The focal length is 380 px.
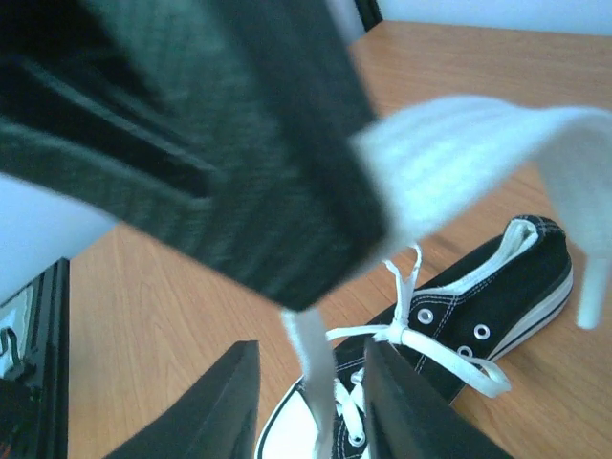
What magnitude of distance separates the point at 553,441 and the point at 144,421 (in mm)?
325

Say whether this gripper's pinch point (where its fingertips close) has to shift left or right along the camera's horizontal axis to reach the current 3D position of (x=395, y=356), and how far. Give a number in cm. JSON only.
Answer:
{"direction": "right", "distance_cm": 1.8}

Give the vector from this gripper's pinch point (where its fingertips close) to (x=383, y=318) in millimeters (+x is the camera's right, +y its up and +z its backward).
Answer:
(52, -28, -163)

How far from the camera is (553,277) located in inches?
9.21

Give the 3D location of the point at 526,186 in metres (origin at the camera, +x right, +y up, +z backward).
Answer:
(0.191, 0.036, -0.323)

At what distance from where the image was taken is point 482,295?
0.243m

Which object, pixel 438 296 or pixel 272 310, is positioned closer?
pixel 438 296

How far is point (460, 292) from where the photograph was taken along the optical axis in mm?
248

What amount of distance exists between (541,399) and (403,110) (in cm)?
34.5

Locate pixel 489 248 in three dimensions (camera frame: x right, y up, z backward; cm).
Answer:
(12.9, -1.4, -26.4)

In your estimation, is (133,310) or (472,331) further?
(133,310)

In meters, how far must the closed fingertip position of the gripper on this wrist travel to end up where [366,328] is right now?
0.154

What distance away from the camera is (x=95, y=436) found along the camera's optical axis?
1.179 ft

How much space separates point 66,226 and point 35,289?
114mm

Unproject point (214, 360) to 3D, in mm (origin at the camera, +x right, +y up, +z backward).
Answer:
(-87, -125, -354)

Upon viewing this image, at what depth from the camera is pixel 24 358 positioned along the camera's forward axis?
1.603ft

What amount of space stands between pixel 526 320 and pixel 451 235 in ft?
0.347

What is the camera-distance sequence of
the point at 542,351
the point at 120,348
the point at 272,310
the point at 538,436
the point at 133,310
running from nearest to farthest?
the point at 538,436, the point at 542,351, the point at 272,310, the point at 120,348, the point at 133,310

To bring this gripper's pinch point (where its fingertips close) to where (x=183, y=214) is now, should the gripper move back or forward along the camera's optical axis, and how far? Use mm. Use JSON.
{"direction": "back", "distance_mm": 51}

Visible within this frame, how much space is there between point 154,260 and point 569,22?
0.605 m

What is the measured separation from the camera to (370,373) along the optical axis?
72mm

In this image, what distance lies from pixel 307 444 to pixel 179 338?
214mm

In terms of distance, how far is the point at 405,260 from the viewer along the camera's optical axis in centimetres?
33.1

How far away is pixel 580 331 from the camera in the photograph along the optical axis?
23.7 cm

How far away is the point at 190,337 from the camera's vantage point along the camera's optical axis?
0.388 meters

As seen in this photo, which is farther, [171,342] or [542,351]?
[171,342]

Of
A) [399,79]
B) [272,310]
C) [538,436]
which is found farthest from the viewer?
[399,79]
